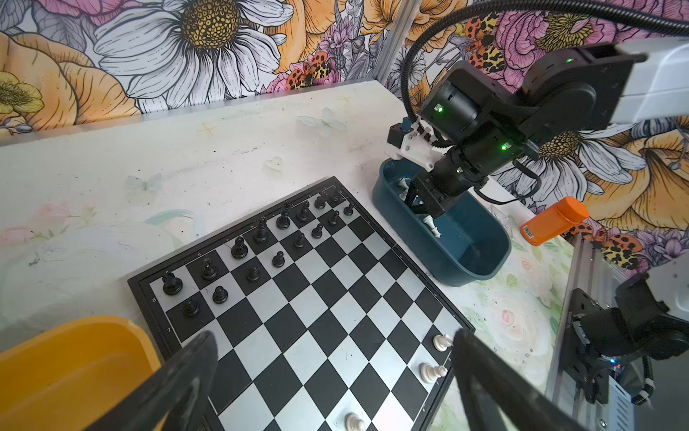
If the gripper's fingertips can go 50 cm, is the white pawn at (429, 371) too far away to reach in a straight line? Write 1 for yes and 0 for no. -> 0
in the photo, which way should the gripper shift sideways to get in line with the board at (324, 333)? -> left
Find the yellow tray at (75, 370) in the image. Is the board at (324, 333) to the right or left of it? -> right
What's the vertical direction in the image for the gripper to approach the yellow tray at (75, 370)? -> down
